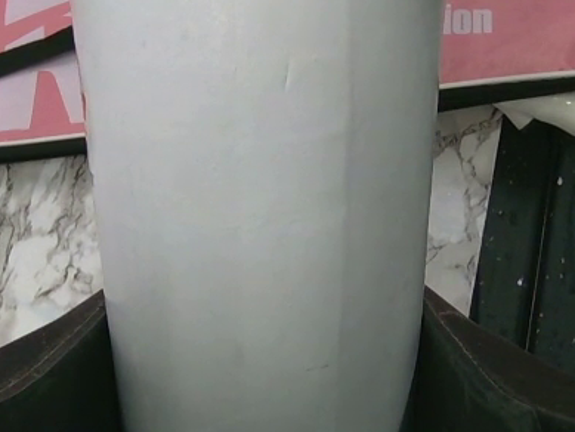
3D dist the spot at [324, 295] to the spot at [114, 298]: 3.6 cm
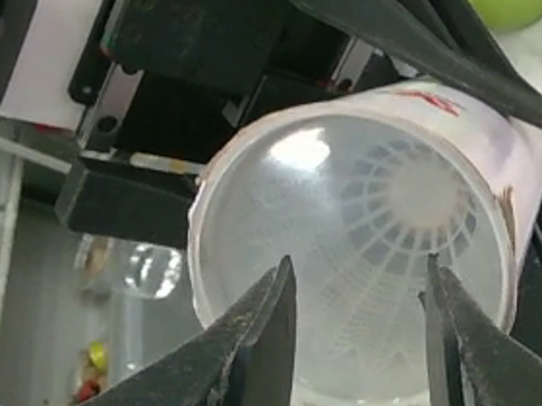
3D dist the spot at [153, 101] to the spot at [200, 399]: 17.3 cm
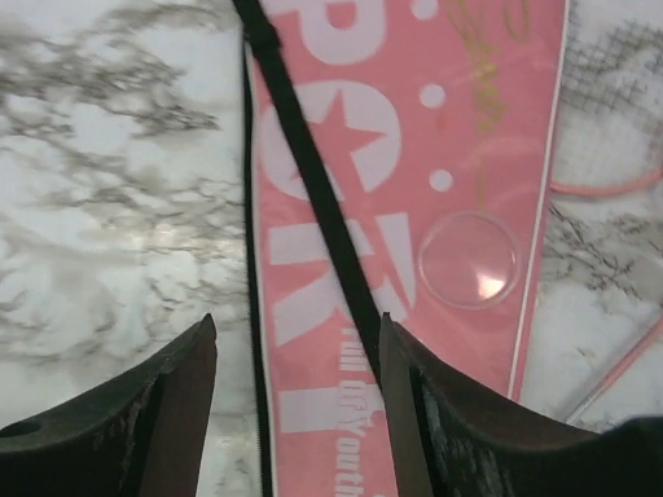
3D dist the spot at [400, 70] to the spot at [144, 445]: 34.2 cm
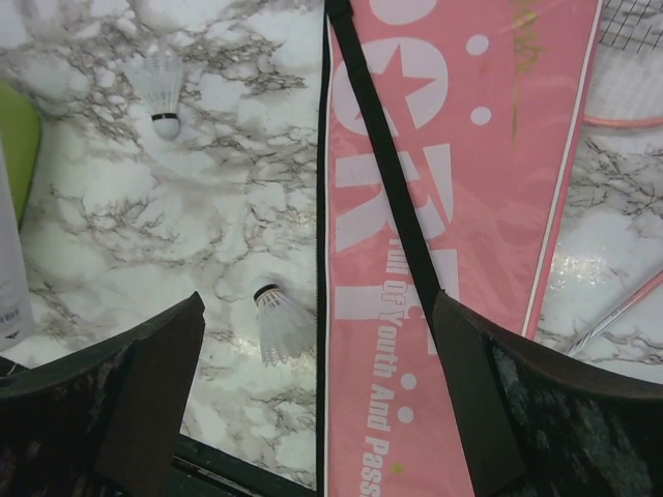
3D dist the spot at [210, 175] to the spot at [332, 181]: 14.7 cm
